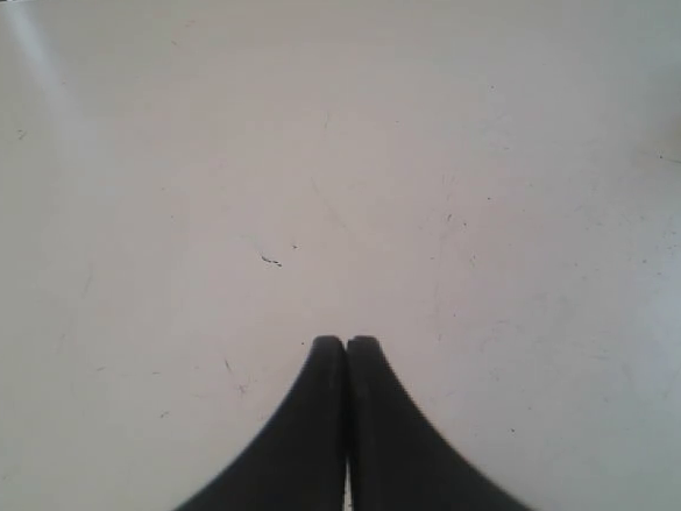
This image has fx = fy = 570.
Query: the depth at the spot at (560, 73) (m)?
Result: 0.459 m
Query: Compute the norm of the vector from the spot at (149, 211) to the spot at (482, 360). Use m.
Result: 0.222 m
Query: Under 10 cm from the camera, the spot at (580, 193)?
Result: no
